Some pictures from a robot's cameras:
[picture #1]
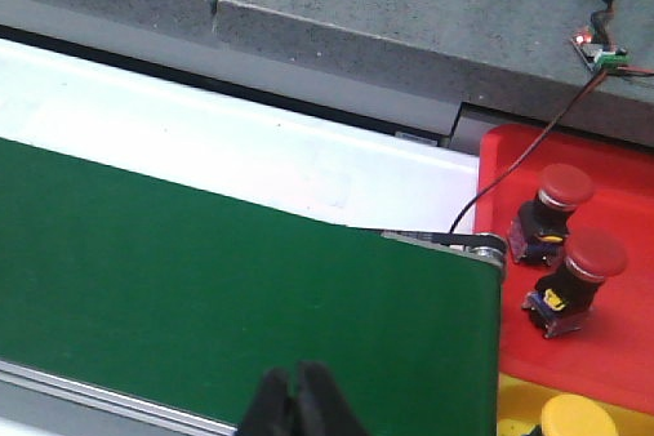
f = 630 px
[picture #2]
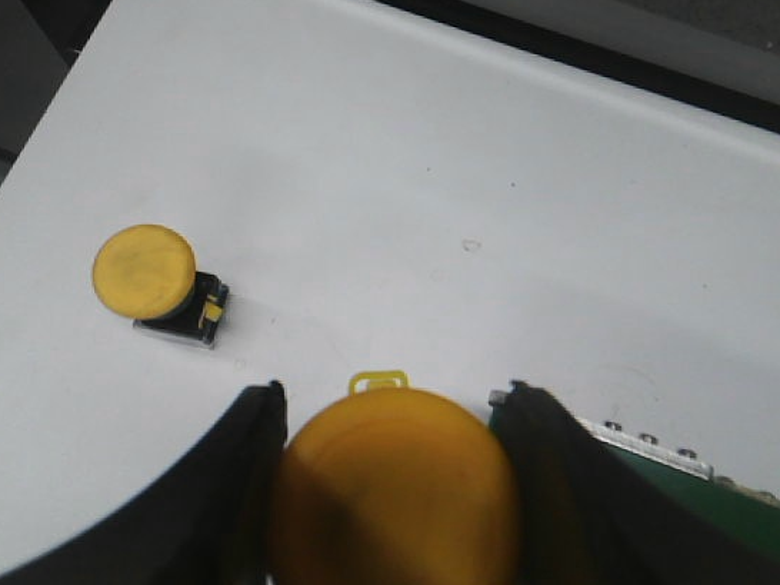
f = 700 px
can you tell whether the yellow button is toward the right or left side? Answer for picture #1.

right

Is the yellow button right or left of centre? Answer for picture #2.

left

